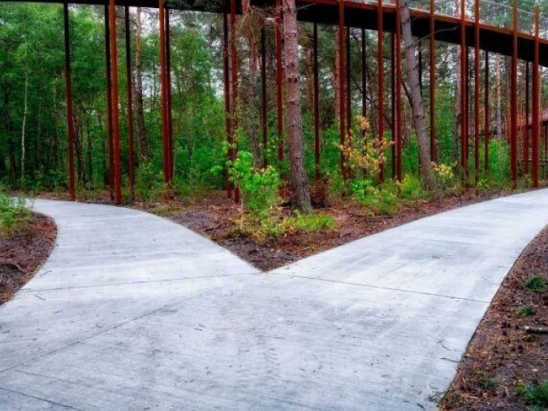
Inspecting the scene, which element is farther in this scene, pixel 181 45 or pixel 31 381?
pixel 181 45

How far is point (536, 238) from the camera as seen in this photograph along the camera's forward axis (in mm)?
7136

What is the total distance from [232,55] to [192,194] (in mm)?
3583

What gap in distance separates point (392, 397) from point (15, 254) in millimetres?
5486

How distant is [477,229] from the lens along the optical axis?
313 inches

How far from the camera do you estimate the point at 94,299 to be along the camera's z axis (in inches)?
185

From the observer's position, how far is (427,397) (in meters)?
2.75

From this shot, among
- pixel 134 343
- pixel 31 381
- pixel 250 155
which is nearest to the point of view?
pixel 31 381

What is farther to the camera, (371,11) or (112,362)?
(371,11)

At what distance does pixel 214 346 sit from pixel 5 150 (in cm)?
2389

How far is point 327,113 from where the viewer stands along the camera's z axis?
24.6 m

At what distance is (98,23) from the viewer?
23005 millimetres

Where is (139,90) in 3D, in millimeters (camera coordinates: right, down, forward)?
(-4653, -3974, 18010)

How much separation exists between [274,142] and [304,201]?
2.68m

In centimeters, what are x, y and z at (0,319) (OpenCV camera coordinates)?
(-216, 90, 422)

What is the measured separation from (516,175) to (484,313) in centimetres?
1485

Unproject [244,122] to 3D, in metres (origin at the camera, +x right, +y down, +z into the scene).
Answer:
(-0.77, -2.20, 13.70)

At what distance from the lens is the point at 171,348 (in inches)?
137

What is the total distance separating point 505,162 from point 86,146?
69.1ft

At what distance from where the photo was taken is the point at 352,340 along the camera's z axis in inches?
140

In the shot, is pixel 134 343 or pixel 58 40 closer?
pixel 134 343

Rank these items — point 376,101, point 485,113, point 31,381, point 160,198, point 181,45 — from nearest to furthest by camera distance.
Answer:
point 31,381 → point 160,198 → point 485,113 → point 181,45 → point 376,101

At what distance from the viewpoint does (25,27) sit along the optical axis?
807 inches
